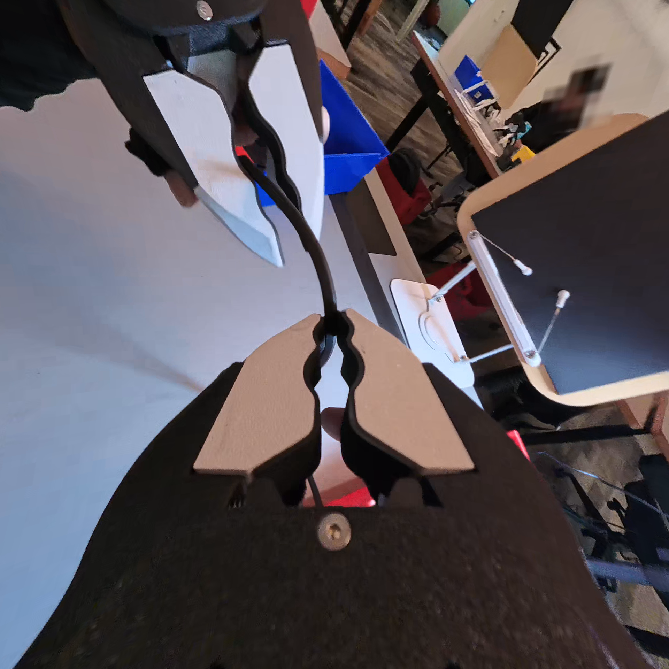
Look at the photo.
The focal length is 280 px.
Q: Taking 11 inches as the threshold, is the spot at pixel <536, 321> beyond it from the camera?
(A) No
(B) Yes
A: (B) Yes
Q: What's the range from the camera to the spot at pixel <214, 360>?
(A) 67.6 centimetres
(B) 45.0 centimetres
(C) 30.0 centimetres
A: (C) 30.0 centimetres
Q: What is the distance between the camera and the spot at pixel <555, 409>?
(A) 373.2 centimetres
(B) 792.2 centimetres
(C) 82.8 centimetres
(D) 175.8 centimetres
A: (D) 175.8 centimetres
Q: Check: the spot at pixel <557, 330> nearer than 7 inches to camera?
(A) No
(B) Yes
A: (A) No
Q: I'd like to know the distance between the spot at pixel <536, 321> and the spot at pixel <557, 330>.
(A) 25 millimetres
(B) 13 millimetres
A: (A) 25 millimetres
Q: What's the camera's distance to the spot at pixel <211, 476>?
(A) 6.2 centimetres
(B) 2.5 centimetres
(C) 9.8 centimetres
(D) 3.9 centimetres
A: (A) 6.2 centimetres
